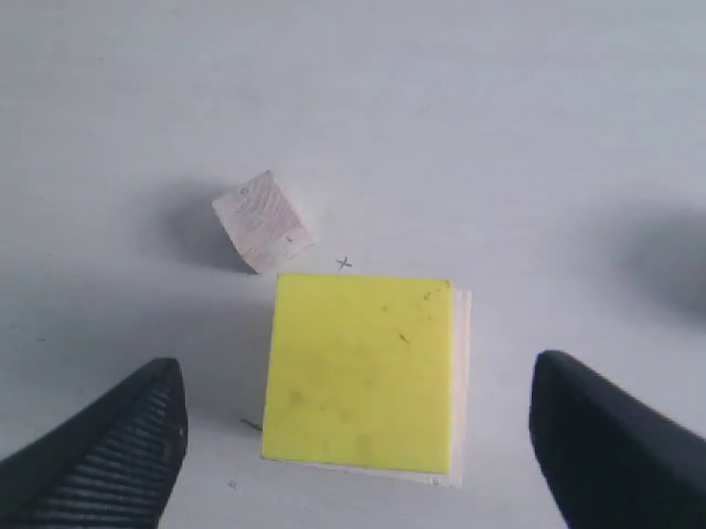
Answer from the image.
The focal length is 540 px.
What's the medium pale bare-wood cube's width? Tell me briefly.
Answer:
Somewhere near 3.8 centimeters.
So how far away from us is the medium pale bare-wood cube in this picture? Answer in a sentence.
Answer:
I'd say 30.0 centimeters.
